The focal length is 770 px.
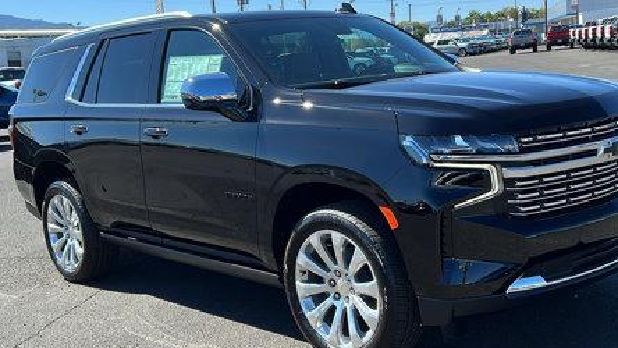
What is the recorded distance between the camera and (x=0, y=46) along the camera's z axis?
63.5 metres

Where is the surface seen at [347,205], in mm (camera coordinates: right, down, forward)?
(195, 159, 3934)

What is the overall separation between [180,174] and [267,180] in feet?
2.66

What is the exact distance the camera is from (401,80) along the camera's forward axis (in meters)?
4.51

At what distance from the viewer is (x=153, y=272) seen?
251 inches

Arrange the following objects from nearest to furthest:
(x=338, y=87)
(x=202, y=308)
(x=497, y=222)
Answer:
(x=497, y=222) → (x=338, y=87) → (x=202, y=308)

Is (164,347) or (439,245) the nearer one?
(439,245)

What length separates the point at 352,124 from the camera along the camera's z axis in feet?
12.6

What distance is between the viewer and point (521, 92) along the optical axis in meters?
3.84

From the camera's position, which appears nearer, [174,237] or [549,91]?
[549,91]

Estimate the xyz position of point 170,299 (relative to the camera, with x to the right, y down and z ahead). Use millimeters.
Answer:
(-997, 907, 5573)

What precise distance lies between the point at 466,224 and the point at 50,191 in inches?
154

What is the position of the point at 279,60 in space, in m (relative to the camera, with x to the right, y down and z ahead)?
(-0.18, -0.67, 4.58)

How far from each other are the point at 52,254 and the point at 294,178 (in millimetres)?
3108

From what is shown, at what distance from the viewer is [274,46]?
4.70m

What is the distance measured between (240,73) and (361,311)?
1.56 m

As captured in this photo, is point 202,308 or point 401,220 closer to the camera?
point 401,220

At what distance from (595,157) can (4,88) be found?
18.2m

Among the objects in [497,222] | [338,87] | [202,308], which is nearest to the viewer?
[497,222]

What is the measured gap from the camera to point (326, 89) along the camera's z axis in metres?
4.28

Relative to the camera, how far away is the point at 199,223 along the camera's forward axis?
4757mm

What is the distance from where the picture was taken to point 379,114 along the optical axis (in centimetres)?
373

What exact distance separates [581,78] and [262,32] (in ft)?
6.27
